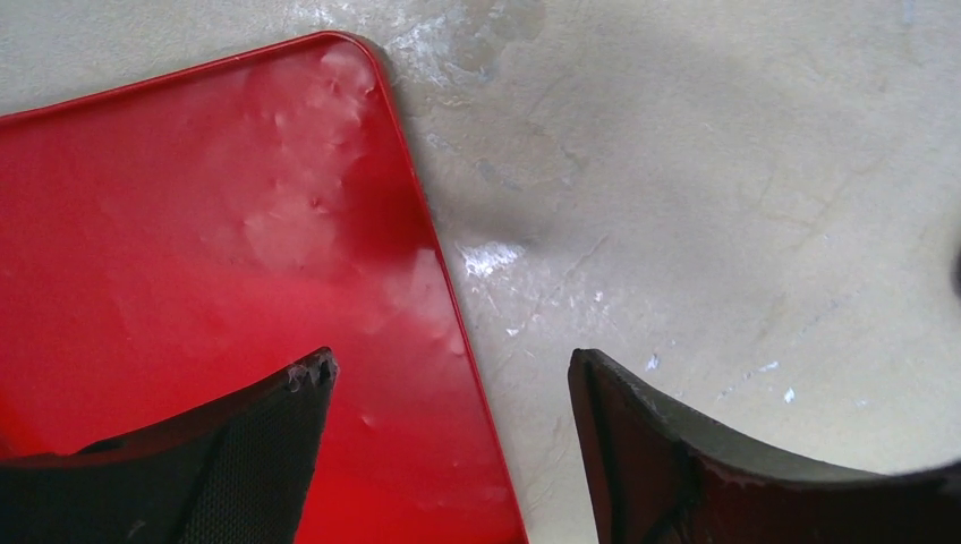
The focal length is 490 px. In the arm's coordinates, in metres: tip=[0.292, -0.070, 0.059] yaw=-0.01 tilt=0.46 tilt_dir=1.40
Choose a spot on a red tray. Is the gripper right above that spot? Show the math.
Red tray: pixel (218, 238)
Going straight down, the gripper lands at: (458, 298)
Gap right in the image ≈ -0.084 m
Gap up in the image ≈ 0.026 m
Image right, in the arm's axes = (cos(yaw), sin(yaw)) = (cos(-0.01), sin(-0.01)) = (1.000, -0.010)
Image up, in the arm's axes = (-sin(yaw), cos(yaw)) = (0.010, 1.000)
Move = gap right × image right + gap up × image up = -0.084 × (1.000, -0.010) + 0.026 × (0.010, 1.000) = (-0.084, 0.027) m
Target = tip + move = (0.292, -0.070) + (-0.084, 0.027) = (0.208, -0.043) m
Distance to move = √((-0.084)² + 0.027²) = 0.088 m
Lined up (within 0.02 m)? 0.088 ≥ 0.02, so no
